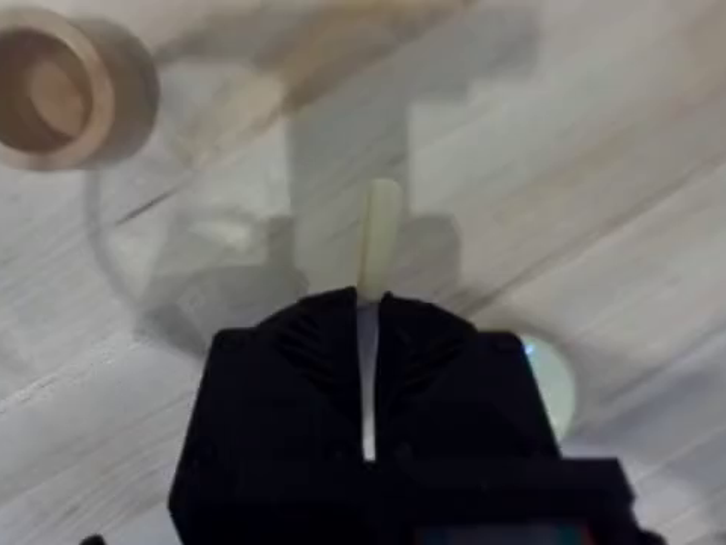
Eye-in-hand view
measured distance the light wooden table at <660, 180> to the brown cylindrical cardboard container at <52, 88>: 0.304 m
the light wooden table at <660, 180> depth: 0.294 m
distance the spot at <691, 258> to the spot at <449, 333>: 0.208 m
the brown cylindrical cardboard container at <52, 88> depth: 0.247 m
camera distance difference the spot at <660, 232> vs the spot at <0, 49>: 0.097 m
